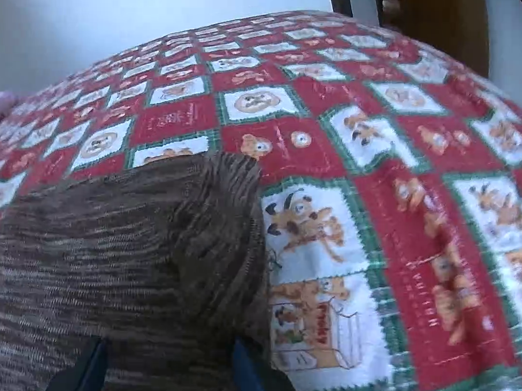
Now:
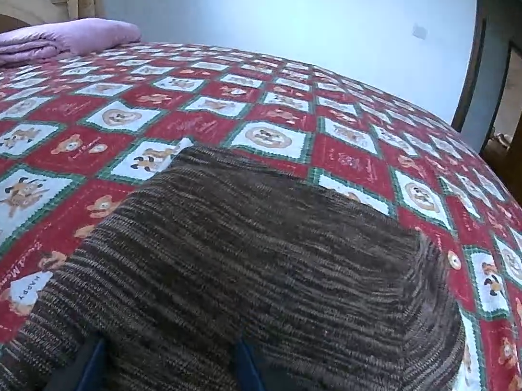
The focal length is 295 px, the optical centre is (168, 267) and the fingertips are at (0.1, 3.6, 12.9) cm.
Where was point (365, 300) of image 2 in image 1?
[135, 256]
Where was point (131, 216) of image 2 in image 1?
out of view
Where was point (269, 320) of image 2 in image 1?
[59, 300]
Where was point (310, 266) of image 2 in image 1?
[89, 248]
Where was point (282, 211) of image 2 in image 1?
[73, 213]
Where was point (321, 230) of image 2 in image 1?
[101, 213]
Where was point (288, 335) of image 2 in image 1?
[75, 307]
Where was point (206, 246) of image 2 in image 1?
[13, 270]
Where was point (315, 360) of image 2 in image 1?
[99, 322]
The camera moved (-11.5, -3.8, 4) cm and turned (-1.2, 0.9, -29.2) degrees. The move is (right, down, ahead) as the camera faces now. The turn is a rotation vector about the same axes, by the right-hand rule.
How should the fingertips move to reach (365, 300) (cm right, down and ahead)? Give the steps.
Match in image 1: (135, 256)
Lens distortion: too large to triangulate
Estimated depth ≈ 13.1 cm
Right of the camera ≈ 10.5 cm
Down from the camera ≈ 1.8 cm
Offset = (right, down, depth) - fingertips = (10.5, 1.8, 13.1) - (0.1, 3.6, 12.9) = (10.4, -1.8, 0.2) cm
If I closed now, would that point be between the fingertips? no
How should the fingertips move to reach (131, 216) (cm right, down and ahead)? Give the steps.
Match in image 1: out of view, so can't triangulate
Estimated depth ≈ 14.4 cm
Right of the camera = (x - centre x) × depth / focal length = (131 - 168) × 14.4 / 295 = -1.8 cm
Down from the camera = (y - centre y) × depth / focal length = (216 - 267) × 14.4 / 295 = -2.5 cm
Offset = (right, down, depth) - fingertips = (-1.8, -2.5, 14.4) - (0.1, 3.6, 12.9) = (-1.9, -6.1, 1.5) cm
If I closed now, would that point be between the fingertips? no
